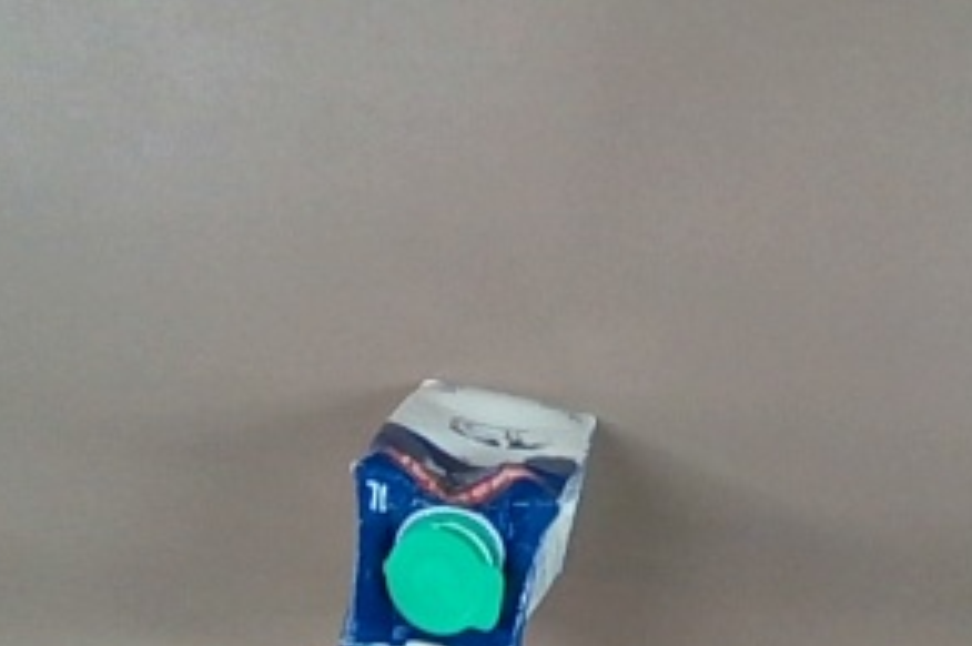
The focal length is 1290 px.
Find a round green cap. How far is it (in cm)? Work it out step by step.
Position in the image: (444, 577)
Endpoints: (444, 507), (444, 634)
Size in the image = 634 - 507 = 127 px
Actual size ≈ 3.4 cm
Distance from the camera = focal length × actual size / size in the image = 1290 × 3.4 / 127 = 34.5 cm
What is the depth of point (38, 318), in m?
0.544
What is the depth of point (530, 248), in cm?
53.9
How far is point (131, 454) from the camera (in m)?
0.550
